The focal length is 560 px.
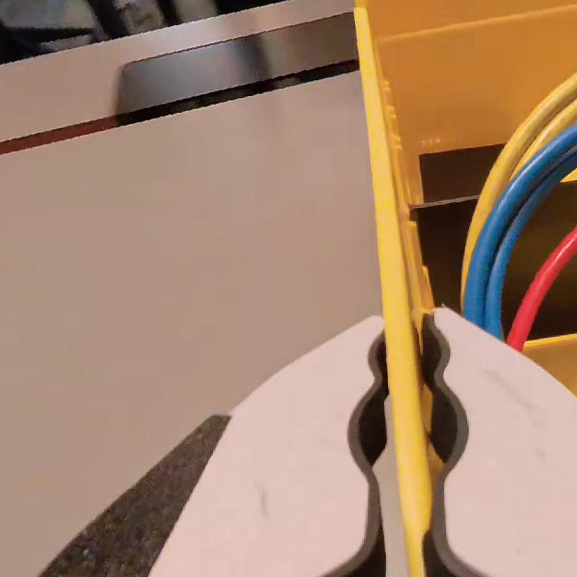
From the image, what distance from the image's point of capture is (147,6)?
279.0cm

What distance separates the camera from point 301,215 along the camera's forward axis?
33.4 centimetres

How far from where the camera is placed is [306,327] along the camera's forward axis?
0.881ft

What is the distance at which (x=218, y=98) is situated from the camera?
480 millimetres

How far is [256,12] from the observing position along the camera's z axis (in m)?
0.583
